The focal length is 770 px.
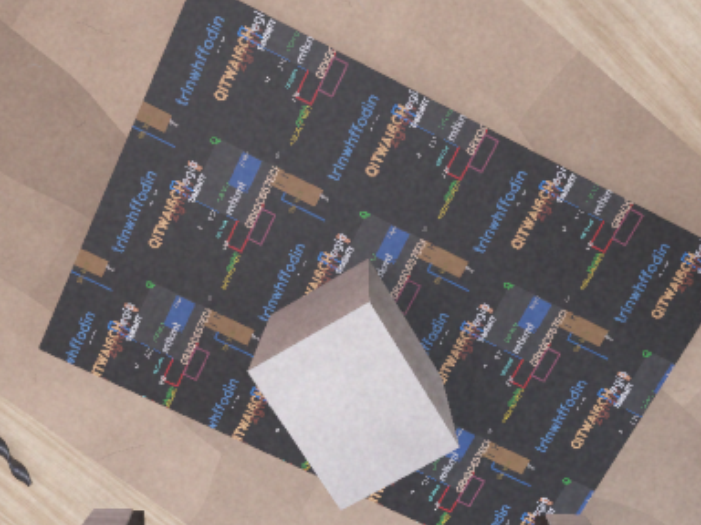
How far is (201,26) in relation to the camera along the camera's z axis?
26.0cm

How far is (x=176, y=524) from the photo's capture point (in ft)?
1.038

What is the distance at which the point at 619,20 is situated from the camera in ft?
0.877

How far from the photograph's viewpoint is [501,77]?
0.272 metres

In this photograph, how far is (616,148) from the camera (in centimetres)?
27.7

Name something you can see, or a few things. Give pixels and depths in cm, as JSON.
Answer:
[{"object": "book", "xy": [444, 225], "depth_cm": 27.4}, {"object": "block", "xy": [353, 385], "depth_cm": 22.9}]

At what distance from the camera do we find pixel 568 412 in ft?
0.951

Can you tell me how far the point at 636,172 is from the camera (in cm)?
27.9
